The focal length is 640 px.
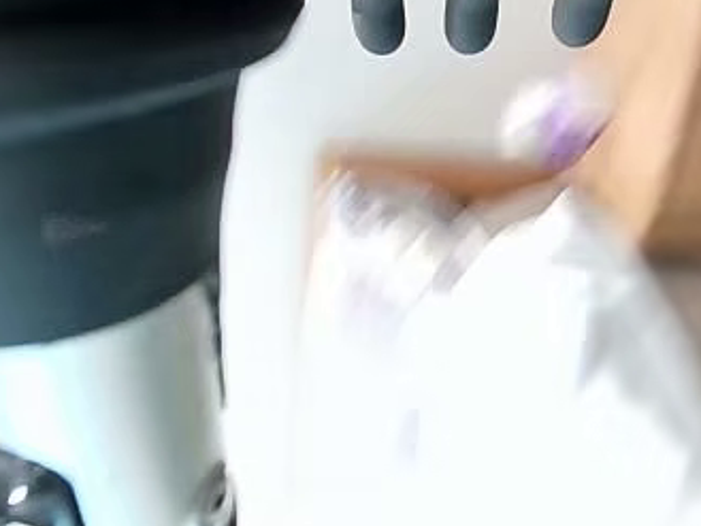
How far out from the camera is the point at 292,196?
1.007 metres

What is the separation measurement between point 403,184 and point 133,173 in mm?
915

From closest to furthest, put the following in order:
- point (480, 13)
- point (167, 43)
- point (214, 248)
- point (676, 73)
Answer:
1. point (167, 43)
2. point (214, 248)
3. point (480, 13)
4. point (676, 73)

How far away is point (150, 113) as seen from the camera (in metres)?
0.066

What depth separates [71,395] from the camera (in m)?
0.082

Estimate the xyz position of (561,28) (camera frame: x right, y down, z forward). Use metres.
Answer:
(0.057, -0.064, 0.164)

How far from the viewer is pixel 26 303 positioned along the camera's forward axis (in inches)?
2.86

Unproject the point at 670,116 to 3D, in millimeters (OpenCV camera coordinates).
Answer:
(338, -155, 635)

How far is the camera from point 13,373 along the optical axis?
79 mm

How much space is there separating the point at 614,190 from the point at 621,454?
1.393 feet

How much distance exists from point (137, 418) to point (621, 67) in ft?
2.573

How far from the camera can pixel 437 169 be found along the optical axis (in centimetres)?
98.8

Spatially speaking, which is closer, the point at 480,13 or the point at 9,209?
the point at 9,209

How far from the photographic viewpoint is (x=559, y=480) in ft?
1.533

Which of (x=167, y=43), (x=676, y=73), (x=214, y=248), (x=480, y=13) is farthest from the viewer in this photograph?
(x=676, y=73)

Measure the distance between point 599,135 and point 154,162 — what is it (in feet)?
2.748

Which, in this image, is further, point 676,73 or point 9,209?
point 676,73

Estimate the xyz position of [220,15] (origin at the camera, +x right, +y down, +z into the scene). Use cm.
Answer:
(-1.3, -2.4, 6.3)

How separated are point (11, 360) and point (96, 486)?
0.023 metres

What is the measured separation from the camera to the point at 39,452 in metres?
0.087

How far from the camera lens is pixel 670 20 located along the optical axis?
61.8 centimetres

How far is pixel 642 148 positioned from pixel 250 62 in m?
0.732

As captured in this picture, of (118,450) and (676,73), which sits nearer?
(118,450)
